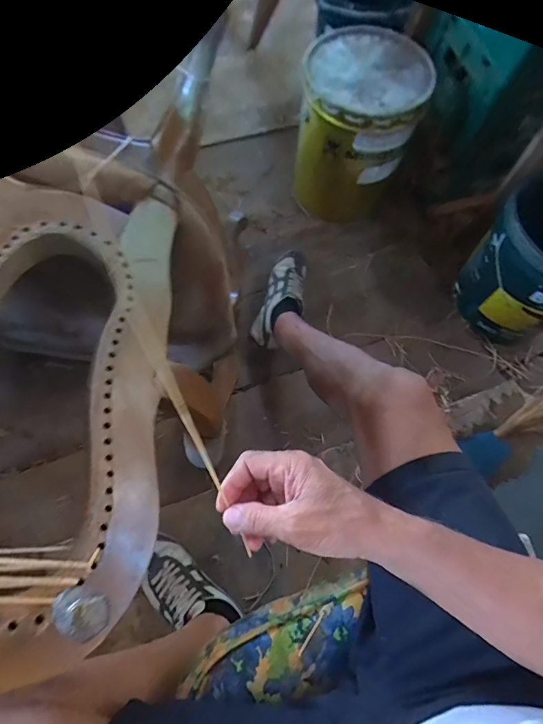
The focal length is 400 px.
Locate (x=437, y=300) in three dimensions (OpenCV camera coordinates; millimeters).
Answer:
(448, -166, 1062)

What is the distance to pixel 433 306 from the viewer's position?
1070 millimetres

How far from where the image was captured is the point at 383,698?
364mm

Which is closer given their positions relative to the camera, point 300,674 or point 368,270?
point 300,674

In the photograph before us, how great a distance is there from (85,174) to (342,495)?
446 mm

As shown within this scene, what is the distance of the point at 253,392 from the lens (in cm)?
92.7

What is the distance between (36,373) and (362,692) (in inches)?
34.62

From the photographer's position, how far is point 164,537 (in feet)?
2.462

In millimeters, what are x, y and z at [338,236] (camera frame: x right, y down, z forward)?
(187, -350, 1100)

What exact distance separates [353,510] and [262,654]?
10.36 inches

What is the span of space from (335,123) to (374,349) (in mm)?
529

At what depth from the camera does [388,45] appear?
3.115 feet

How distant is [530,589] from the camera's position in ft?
0.991

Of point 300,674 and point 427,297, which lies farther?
point 427,297

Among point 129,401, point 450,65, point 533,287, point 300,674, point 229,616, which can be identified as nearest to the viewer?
point 129,401

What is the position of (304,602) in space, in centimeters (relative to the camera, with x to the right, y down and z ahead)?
(4.0, 29.0, 47.7)

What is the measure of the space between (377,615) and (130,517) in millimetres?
300

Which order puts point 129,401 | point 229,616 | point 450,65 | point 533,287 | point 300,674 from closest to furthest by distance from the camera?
point 129,401, point 300,674, point 229,616, point 533,287, point 450,65

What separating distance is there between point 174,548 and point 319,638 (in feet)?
1.244

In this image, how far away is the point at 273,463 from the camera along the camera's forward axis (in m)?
0.332

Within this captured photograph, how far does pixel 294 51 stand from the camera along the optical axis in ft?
4.313

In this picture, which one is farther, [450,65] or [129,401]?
[450,65]

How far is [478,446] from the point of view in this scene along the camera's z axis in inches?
33.66
